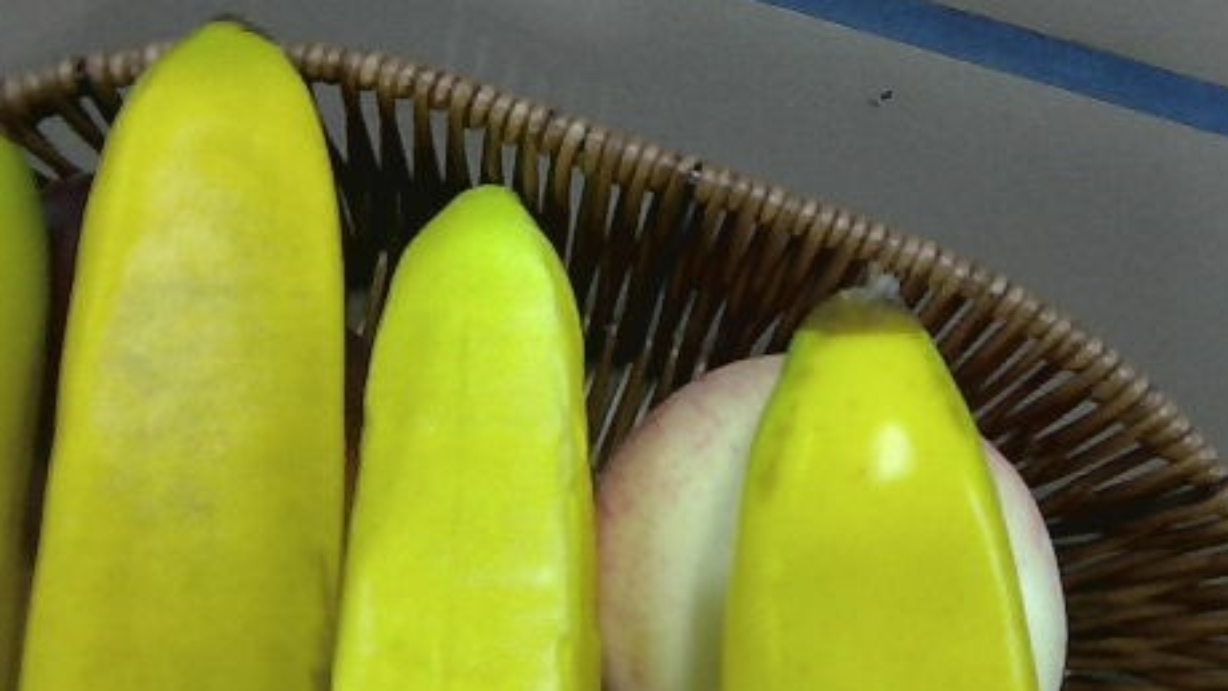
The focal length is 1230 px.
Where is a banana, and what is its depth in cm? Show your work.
Location: (468, 660)
Endpoints: (351, 530), (591, 530)
Size in the image = 591 − 351 = 240 px
Actual size ≈ 3.3 cm
Distance from the camera = focal length × actual size ÷ size in the image = 1230 × 3.3 ÷ 240 = 16.9 cm
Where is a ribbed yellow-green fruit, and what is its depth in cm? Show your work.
Location: (188, 556)
Endpoints: (55, 442), (343, 465)
Size in the image = √((343 − 55)² + (465 − 442)²) = 289 px
Actual size ≈ 3.7 cm
Distance from the camera = focal length × actual size ÷ size in the image = 1230 × 3.7 ÷ 289 = 15.7 cm
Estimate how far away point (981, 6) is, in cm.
26.0
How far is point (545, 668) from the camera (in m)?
0.16
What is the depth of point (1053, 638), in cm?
18.8
